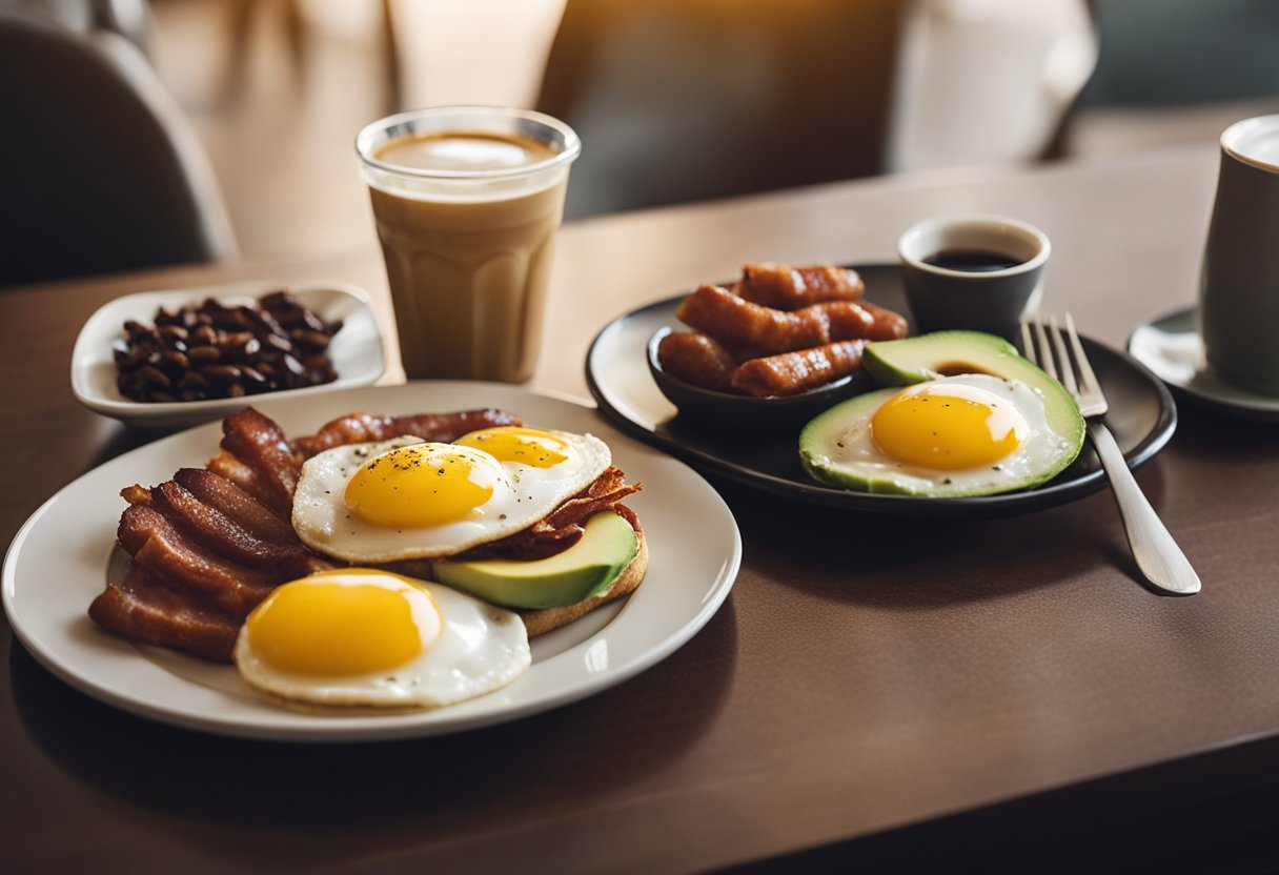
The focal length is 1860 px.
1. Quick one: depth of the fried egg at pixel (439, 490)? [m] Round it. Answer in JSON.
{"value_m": 0.62}
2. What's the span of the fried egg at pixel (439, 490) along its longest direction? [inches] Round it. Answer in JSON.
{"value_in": 4}
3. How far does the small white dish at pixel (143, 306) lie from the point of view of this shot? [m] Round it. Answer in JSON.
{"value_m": 0.79}
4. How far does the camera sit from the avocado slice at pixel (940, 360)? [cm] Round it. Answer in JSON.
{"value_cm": 72}
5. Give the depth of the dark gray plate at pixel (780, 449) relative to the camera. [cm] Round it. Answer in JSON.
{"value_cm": 70}
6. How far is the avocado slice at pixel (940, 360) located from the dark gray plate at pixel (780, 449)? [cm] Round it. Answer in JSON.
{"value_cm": 7}
